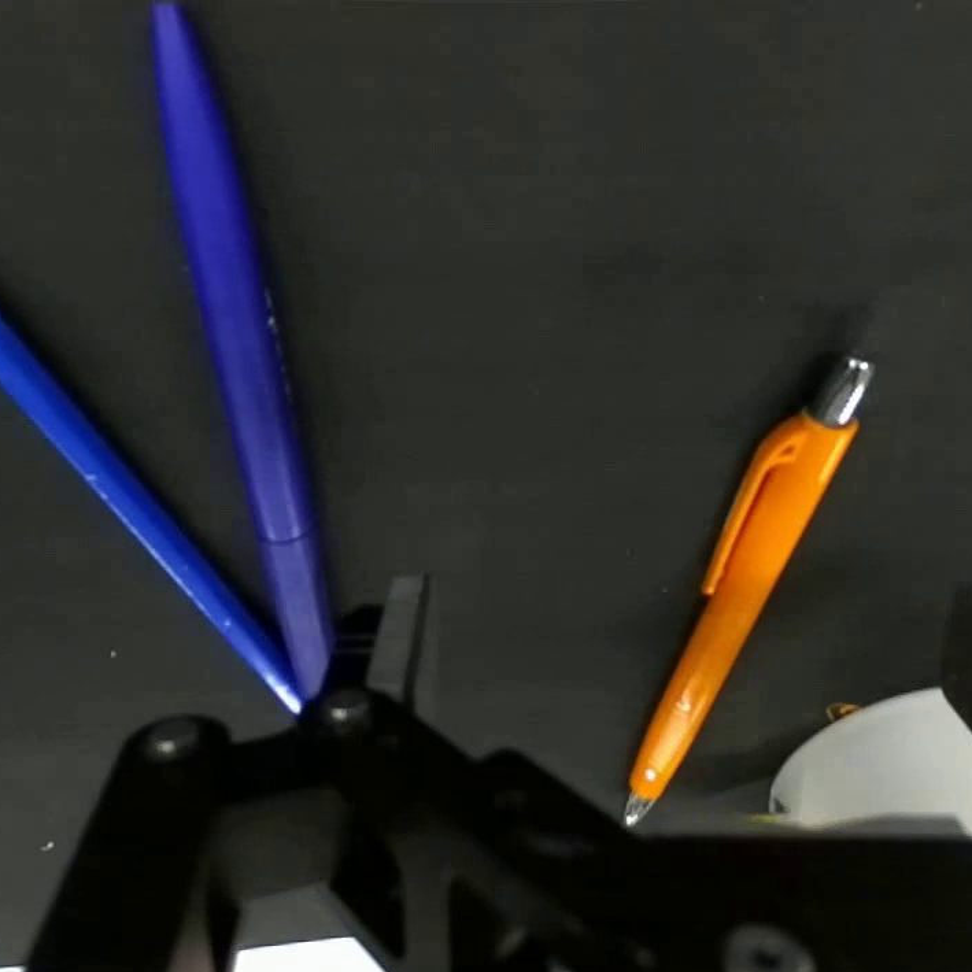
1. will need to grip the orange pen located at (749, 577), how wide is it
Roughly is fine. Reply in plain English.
To grasp the orange pen located at (749, 577), the gripper must open about 14 mm.
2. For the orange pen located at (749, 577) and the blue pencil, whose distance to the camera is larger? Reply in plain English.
Of the orange pen located at (749, 577) and the blue pencil, the one with the larger depth is the orange pen.
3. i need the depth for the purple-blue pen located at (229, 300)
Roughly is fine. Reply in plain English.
The purple-blue pen located at (229, 300) lies at roughly 146 mm from the camera.
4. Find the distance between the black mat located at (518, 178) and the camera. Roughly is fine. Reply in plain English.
In camera coordinates, the black mat has a depth of 146 mm.
